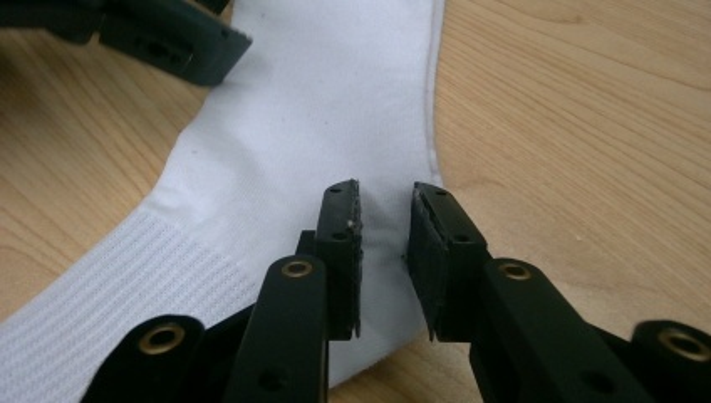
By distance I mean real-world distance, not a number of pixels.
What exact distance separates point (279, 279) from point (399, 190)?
51mm

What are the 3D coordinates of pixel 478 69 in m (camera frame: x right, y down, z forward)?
(0.050, -0.053, 0.147)

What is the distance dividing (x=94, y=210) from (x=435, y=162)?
0.374 ft

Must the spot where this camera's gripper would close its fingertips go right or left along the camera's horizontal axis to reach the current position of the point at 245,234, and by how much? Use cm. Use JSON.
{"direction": "left", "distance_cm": 3.9}

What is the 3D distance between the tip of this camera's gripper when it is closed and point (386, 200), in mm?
11

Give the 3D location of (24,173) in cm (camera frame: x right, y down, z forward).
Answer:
(-11.6, -1.0, 12.7)

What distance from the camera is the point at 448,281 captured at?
0.227 feet

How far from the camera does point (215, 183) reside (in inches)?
4.45

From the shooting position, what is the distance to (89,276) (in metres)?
0.11

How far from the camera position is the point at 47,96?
0.467 ft

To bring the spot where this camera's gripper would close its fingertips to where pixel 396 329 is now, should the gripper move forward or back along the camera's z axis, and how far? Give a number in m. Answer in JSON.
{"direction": "back", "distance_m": 0.021}

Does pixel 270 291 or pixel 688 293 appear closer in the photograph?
pixel 270 291

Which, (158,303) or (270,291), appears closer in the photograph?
(270,291)

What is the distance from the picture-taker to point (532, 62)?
148mm

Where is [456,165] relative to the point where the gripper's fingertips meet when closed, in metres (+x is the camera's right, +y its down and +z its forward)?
(0.027, -0.019, 0.015)

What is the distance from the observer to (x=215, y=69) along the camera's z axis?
128 millimetres

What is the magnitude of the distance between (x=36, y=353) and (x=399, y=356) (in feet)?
0.33

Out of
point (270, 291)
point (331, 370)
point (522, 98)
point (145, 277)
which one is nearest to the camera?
point (270, 291)

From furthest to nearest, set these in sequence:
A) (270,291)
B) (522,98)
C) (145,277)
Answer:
1. (522,98)
2. (145,277)
3. (270,291)

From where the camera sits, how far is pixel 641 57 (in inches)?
5.88

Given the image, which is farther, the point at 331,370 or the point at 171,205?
the point at 171,205

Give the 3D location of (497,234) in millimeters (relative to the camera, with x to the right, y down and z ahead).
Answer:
(45, 11, 116)

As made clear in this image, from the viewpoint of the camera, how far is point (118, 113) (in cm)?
13.8

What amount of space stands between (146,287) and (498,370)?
98 millimetres

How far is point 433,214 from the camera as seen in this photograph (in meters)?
0.08

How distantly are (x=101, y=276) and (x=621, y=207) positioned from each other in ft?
0.55

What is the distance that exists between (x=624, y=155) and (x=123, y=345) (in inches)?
6.09
